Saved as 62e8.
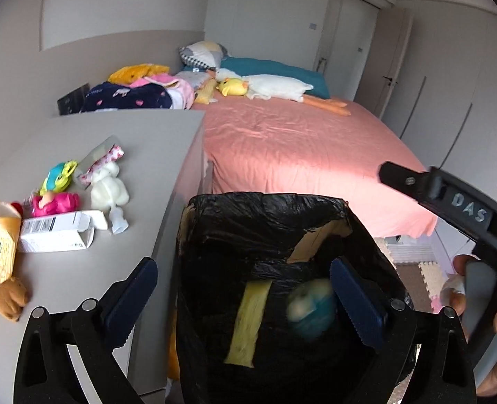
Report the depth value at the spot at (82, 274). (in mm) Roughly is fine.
148 mm

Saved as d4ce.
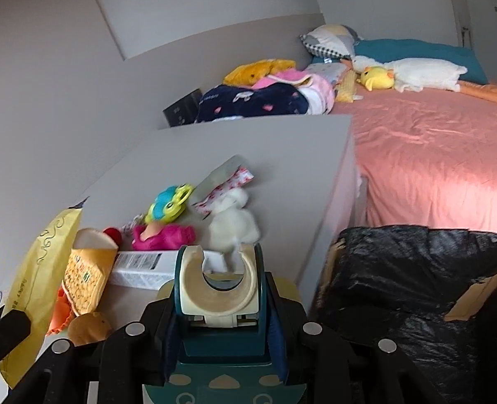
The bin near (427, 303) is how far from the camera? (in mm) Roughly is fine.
334 mm

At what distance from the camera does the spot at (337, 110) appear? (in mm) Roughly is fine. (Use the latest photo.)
1065 mm

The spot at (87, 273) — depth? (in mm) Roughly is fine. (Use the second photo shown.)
219 mm

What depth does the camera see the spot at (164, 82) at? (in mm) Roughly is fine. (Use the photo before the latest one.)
738 mm

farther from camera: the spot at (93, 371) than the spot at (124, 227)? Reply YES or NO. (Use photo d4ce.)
NO

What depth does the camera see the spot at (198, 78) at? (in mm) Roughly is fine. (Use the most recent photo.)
750 mm

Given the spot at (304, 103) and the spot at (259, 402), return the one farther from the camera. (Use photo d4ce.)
the spot at (304, 103)

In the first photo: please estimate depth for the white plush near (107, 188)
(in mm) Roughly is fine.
196 mm

